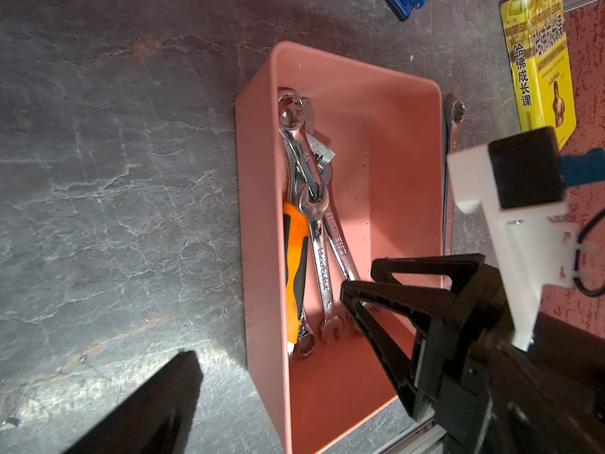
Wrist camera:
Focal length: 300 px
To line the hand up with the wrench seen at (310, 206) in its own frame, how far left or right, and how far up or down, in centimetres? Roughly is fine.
Left 3 centimetres, then down 4 centimetres
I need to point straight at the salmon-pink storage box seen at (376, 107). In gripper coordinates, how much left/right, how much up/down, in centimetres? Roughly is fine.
Right 3 centimetres, then up 2 centimetres
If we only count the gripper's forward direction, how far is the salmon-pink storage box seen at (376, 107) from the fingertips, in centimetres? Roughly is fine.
24 centimetres
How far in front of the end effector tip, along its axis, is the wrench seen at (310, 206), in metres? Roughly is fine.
0.16 metres
